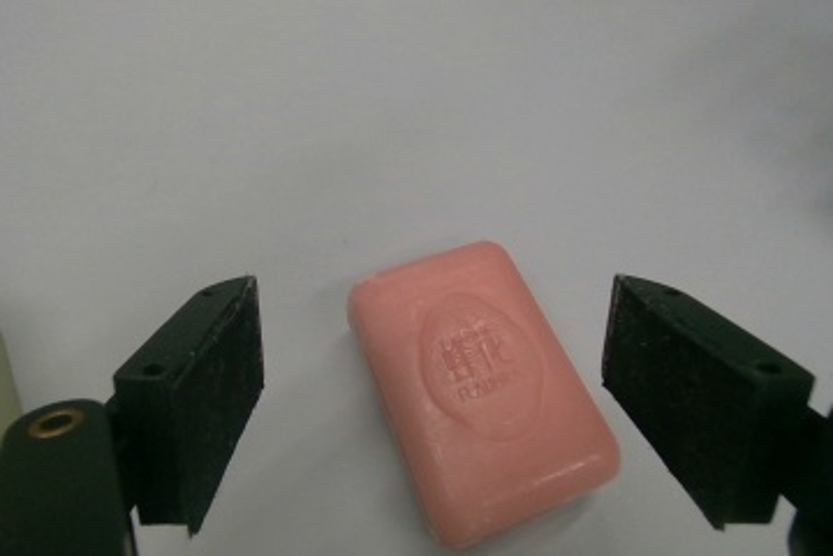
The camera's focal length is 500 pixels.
<question>Jaw opening for the soap bar at pixel <496, 420>? No need to be exact.</question>
<answer>5 centimetres</answer>
<question>Give me a length estimate for the soap bar at pixel <496, 420>. No need to be exact.</question>
<answer>7 centimetres</answer>
